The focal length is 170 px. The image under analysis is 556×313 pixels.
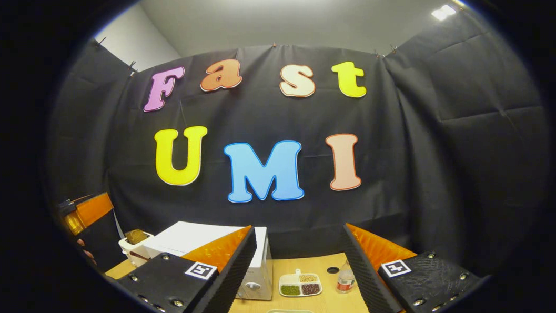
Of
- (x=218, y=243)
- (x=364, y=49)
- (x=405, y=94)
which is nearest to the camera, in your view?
(x=218, y=243)

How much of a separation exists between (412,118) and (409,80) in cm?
25.3

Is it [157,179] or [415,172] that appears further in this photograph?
[157,179]

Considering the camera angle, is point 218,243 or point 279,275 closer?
point 218,243

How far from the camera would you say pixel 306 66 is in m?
0.796

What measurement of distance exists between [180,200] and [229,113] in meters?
0.526

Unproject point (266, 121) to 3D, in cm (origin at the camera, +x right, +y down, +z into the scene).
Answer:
(-5.4, -17.8, 74.9)

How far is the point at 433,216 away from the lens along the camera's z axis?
1.530 feet

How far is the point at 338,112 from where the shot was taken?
2.509ft

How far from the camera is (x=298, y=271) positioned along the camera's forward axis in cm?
55.2

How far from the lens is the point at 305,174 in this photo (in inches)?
28.65

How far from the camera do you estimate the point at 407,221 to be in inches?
25.15

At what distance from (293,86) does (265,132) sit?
0.305m

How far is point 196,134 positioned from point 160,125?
10.09 inches

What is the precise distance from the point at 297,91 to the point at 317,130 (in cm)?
24.6

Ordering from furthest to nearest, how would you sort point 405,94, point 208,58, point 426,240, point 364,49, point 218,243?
point 364,49
point 208,58
point 405,94
point 426,240
point 218,243

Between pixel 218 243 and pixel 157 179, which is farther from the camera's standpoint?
pixel 157 179

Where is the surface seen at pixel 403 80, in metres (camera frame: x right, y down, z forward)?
(0.682, -0.489, 0.649)

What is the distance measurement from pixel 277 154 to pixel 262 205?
26.3 centimetres

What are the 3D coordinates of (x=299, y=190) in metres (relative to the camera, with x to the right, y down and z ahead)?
(0.093, 0.168, 0.721)

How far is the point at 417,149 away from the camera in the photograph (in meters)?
0.604

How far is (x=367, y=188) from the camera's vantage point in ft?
2.346

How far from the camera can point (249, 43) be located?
3.113 ft
